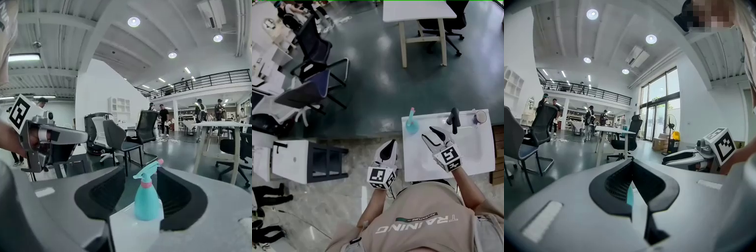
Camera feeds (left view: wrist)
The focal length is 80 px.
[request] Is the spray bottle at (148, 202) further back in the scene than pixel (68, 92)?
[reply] no
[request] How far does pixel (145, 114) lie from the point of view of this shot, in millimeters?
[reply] 1336 mm
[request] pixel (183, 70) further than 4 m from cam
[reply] yes
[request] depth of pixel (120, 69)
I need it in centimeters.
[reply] 623.2 cm
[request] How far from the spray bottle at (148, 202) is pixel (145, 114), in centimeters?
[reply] 124.6 cm
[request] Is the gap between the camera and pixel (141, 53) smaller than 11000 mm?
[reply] yes
